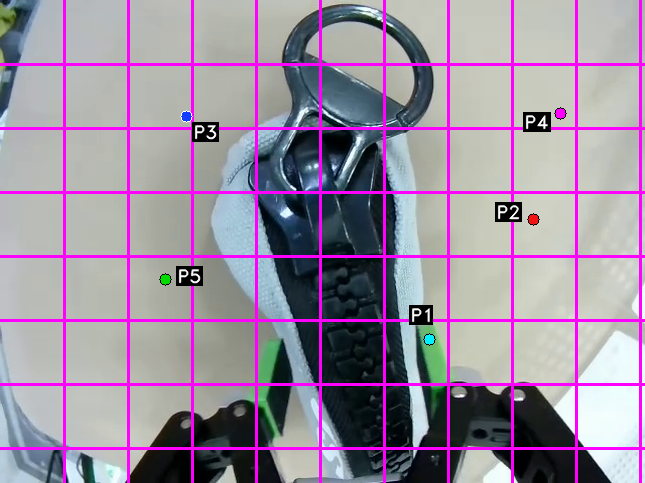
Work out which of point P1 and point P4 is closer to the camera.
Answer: point P1
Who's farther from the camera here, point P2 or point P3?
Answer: point P2
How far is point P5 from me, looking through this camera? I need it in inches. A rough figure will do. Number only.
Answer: 7
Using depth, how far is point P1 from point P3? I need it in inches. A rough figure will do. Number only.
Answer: 5
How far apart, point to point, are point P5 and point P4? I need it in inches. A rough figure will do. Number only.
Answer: 9
